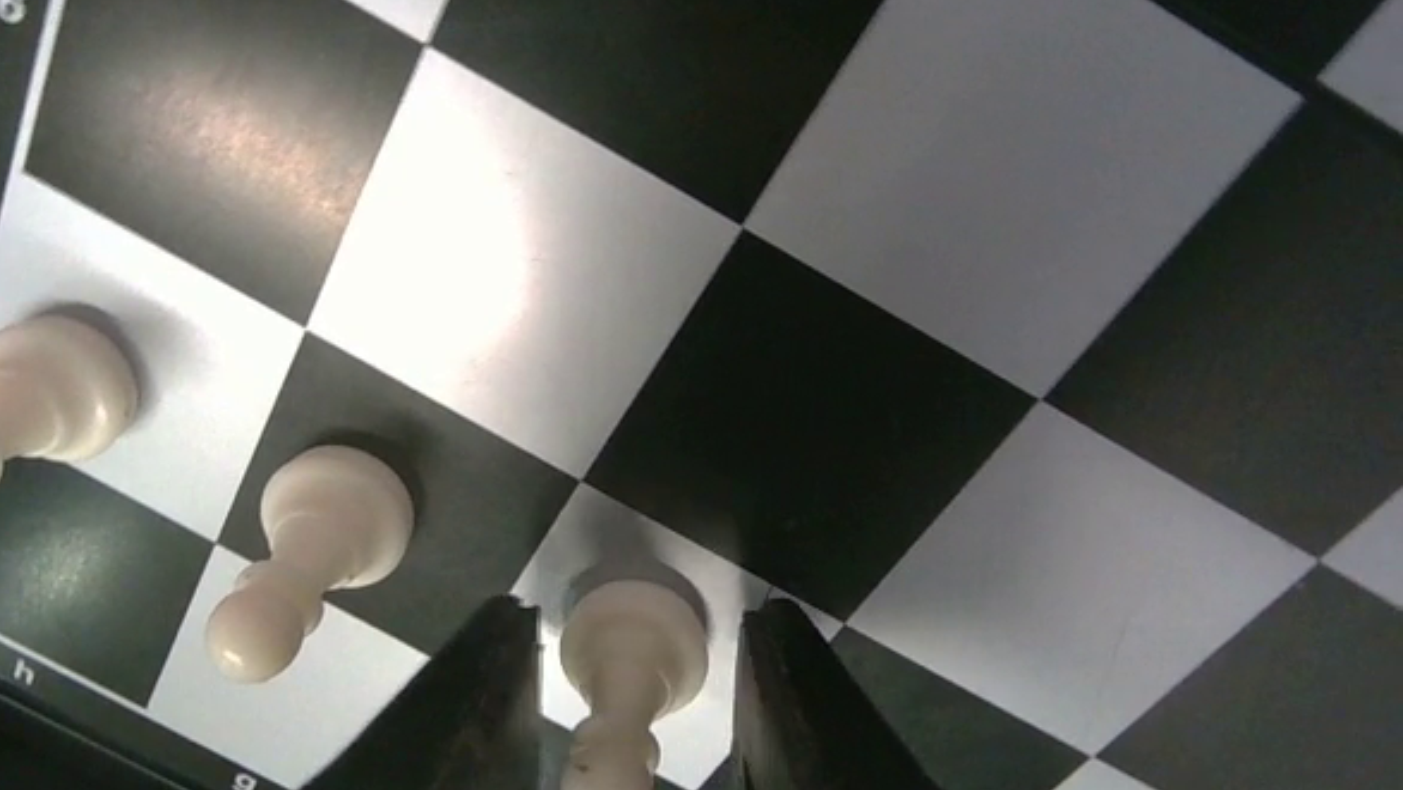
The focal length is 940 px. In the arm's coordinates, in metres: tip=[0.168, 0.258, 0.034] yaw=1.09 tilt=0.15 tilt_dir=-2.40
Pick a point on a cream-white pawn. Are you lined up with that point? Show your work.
Cream-white pawn: pixel (336, 511)
Spot straight below the gripper: (648, 651)
Offset right in the picture ≈ -0.031 m
Offset up in the picture ≈ 0.014 m
Picture right, in the arm's axes = (cos(yaw), sin(yaw)) = (cos(1.09), sin(1.09)) = (0.462, 0.887)
Picture up, in the arm's axes = (-sin(yaw), cos(yaw)) = (-0.887, 0.462)
Move = offset right × picture right + offset up × picture up = -0.031 × (0.462, 0.887) + 0.014 × (-0.887, 0.462) = (-0.027, -0.021) m
New position = tip + move = (0.168, 0.258) + (-0.027, -0.021) = (0.141, 0.237) m
Length of the move = √((-0.027)² + (-0.021)²) = 0.034 m
Lined up (within 0.02 m)? 0.034 ≥ 0.02, so no
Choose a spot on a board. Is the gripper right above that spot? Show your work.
Board: pixel (784, 187)
Spot straight below the gripper: (648, 651)
Offset right in the picture ≈ 0.010 m
Offset up in the picture ≈ 0.047 m
Picture right, in the arm's axes = (cos(yaw), sin(yaw)) = (cos(1.09), sin(1.09)) = (0.462, 0.887)
Picture up, in the arm's axes = (-sin(yaw), cos(yaw)) = (-0.887, 0.462)
Move = offset right × picture right + offset up × picture up = 0.010 × (0.462, 0.887) + 0.047 × (-0.887, 0.462) = (-0.037, 0.031) m
New position = tip + move = (0.168, 0.258) + (-0.037, 0.031) = (0.131, 0.289) m
Length of the move = √((-0.037)² + 0.031²) = 0.048 m
Lined up (within 0.02 m)? 0.048 ≥ 0.02, so no
